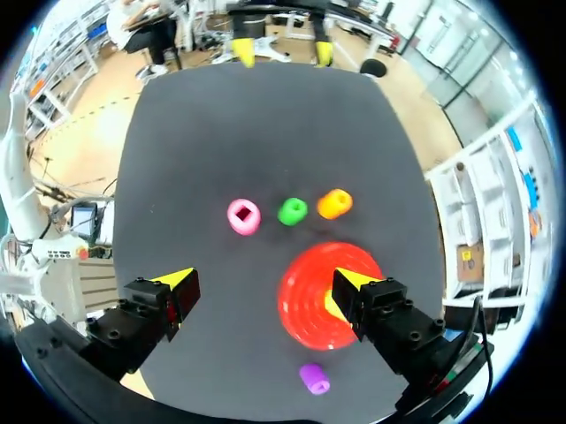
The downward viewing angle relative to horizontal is 74°.
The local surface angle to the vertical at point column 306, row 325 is 88°.
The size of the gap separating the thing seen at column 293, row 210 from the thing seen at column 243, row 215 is 1 in.
